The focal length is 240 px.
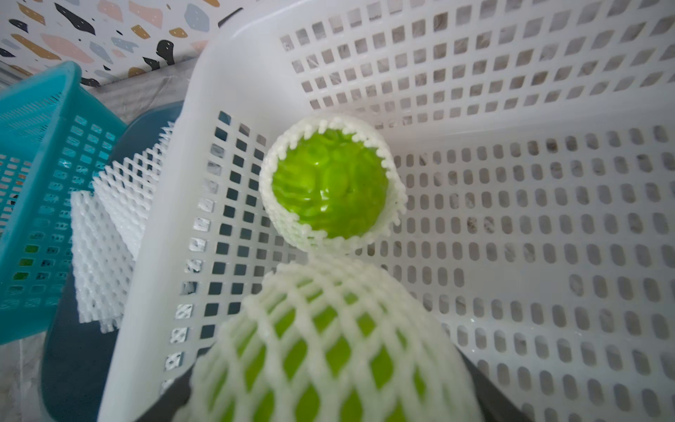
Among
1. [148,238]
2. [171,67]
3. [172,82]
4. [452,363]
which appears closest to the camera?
[452,363]

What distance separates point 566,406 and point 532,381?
0.049 ft

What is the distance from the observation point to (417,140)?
179 millimetres

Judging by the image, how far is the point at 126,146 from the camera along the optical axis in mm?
230

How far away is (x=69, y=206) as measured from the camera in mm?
222

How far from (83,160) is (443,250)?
13.18 inches

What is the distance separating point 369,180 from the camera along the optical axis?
0.119m

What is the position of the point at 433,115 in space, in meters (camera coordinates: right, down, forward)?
(0.070, -0.061, 0.165)

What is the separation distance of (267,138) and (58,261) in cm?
23.4

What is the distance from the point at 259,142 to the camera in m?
0.160

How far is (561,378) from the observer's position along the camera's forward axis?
0.396 ft

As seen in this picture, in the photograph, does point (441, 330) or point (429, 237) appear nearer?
point (441, 330)

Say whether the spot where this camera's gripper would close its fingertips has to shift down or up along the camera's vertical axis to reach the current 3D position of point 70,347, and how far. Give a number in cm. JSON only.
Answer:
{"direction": "down", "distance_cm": 6.0}

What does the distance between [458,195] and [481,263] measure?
43 mm

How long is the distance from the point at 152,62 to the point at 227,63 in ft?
1.268

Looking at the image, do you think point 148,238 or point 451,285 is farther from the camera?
point 451,285

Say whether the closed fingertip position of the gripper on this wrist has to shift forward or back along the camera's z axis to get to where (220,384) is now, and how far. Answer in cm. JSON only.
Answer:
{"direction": "back", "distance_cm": 3.6}

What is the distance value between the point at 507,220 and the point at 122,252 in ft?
0.972

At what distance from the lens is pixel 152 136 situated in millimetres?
229

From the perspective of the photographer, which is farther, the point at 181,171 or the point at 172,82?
the point at 172,82

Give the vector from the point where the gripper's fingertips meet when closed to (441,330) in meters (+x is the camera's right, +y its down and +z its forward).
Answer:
(0.041, -0.007, -0.004)

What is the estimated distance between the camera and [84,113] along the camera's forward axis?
0.233 metres

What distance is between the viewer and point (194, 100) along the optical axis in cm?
13.2

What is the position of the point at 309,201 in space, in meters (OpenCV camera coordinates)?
(-0.011, -0.003, 0.112)

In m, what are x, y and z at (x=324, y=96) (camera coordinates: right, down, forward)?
(-0.006, -0.074, 0.166)

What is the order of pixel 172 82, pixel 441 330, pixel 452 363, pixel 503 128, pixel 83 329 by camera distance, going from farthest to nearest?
pixel 172 82, pixel 83 329, pixel 503 128, pixel 441 330, pixel 452 363

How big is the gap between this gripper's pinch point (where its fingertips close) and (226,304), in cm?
7.1
